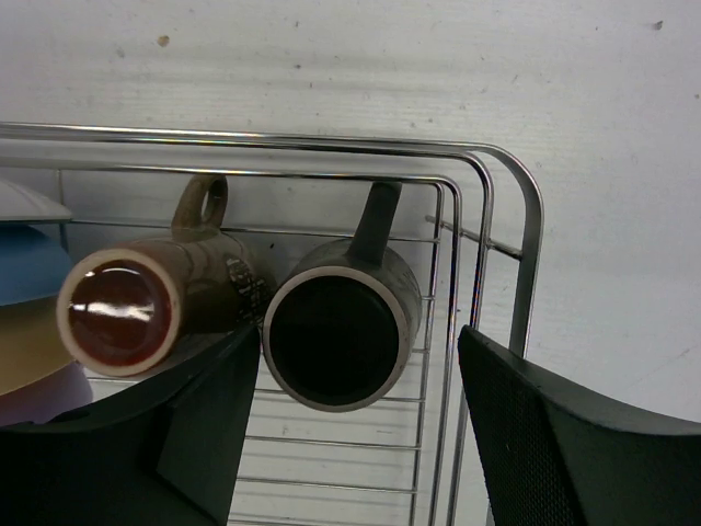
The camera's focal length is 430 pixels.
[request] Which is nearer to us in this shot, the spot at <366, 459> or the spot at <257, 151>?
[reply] The spot at <257, 151>
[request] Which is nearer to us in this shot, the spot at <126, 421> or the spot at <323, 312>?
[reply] The spot at <126, 421>
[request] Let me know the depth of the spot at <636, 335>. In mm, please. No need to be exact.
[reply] 244 millimeters
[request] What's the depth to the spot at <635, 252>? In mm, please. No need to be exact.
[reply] 233 millimeters
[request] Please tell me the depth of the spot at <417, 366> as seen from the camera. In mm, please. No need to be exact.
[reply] 256 millimeters
